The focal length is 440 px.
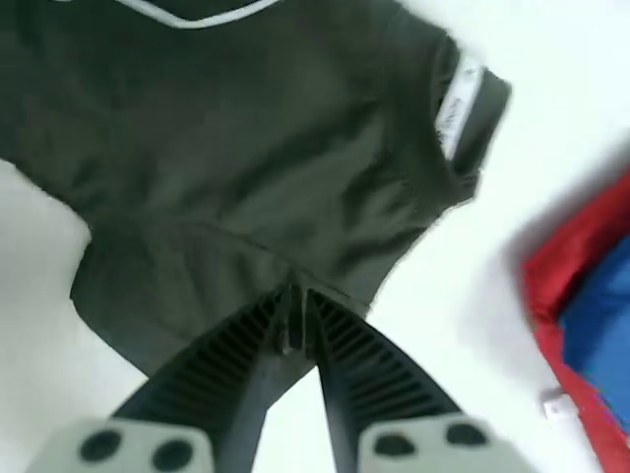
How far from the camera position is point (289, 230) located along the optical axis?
0.707 ft

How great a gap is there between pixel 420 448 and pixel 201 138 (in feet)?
0.55

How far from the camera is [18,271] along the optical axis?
0.21m

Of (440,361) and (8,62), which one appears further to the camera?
(440,361)

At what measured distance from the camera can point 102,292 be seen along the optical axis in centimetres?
21.6

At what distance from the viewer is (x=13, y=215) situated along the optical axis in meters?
0.21

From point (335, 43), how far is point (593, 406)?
0.22 m

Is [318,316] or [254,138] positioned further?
[254,138]

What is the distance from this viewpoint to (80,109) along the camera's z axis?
19.6 centimetres

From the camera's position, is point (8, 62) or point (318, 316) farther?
point (8, 62)

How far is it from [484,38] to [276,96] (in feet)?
0.32

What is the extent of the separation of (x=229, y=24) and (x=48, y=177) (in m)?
0.11

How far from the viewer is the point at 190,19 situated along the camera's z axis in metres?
0.19

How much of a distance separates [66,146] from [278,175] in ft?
0.31

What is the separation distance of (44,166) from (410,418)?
0.643 feet

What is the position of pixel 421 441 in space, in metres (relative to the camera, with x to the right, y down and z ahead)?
(0.016, 0.033, 0.073)

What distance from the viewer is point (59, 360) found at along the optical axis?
0.22 meters

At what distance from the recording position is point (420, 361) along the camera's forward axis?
238 millimetres

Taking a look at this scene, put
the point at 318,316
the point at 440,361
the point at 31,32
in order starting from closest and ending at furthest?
the point at 318,316, the point at 31,32, the point at 440,361

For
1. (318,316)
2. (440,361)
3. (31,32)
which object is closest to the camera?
(318,316)

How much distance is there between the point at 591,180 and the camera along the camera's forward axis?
0.22 m

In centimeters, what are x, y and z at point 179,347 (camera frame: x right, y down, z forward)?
(-7.4, 5.6, 22.7)

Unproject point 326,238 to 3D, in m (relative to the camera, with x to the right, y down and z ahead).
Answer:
(0.000, 0.001, 0.217)
